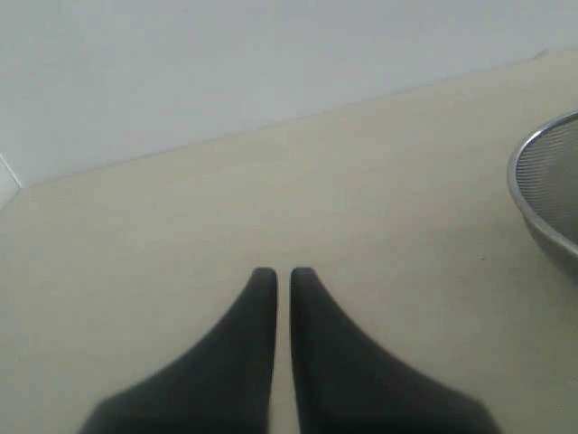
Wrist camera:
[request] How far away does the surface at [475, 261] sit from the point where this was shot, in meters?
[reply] The distance from the camera to the surface at [475, 261] is 0.366 m.
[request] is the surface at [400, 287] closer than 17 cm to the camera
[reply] no
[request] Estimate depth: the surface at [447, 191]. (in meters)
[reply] The depth of the surface at [447, 191] is 0.454 m.
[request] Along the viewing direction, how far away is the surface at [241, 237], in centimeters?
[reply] The surface at [241, 237] sits 48.1 cm from the camera.
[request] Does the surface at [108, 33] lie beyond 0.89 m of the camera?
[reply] no
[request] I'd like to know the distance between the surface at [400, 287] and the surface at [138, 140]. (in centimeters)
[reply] Going straight from the surface at [400, 287] to the surface at [138, 140] covers 52.4 cm.
